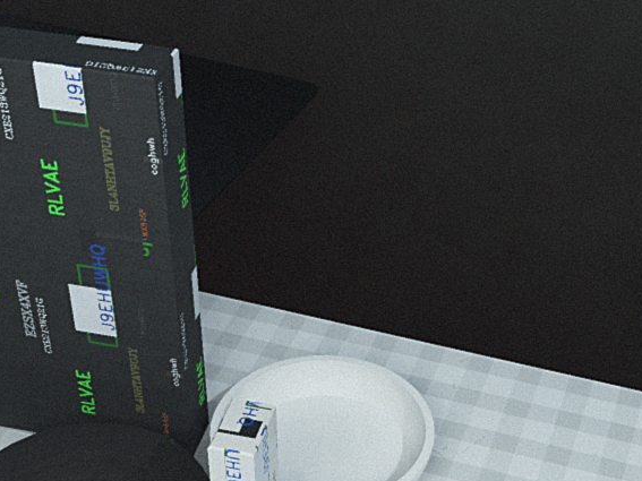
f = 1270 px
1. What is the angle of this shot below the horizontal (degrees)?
about 35 degrees
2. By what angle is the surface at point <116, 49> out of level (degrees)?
about 0 degrees
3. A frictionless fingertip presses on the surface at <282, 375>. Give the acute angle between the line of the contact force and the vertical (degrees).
about 77 degrees
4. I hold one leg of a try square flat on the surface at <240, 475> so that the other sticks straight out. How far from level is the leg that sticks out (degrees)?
about 0 degrees
